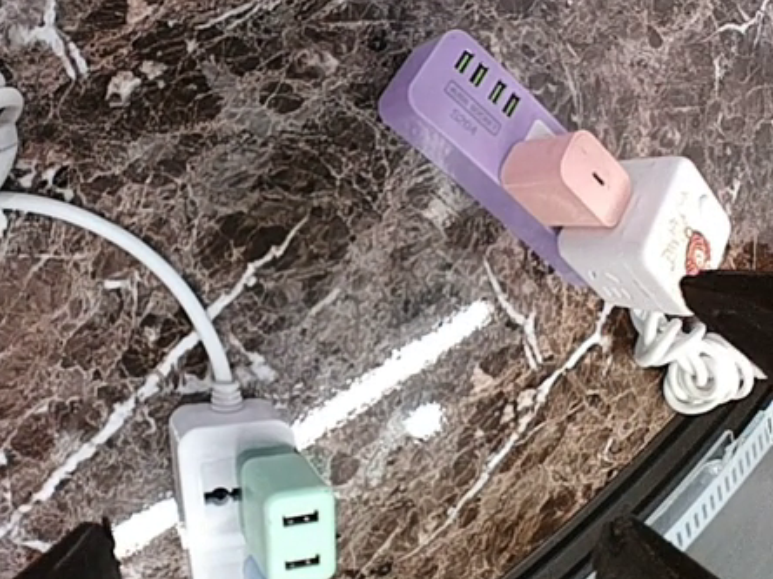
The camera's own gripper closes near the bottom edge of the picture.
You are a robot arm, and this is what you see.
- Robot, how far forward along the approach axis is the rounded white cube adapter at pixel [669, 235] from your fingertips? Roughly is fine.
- 15 centimeters
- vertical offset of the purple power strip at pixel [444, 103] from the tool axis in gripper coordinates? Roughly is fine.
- 4 centimeters up
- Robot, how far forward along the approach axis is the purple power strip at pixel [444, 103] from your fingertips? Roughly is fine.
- 20 centimeters
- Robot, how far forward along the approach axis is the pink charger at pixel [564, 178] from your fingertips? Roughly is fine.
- 16 centimeters
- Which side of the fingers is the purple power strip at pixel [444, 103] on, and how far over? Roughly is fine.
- 4 centimeters right
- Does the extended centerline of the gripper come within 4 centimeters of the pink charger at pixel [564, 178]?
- no
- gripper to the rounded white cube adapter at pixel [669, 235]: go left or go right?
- right
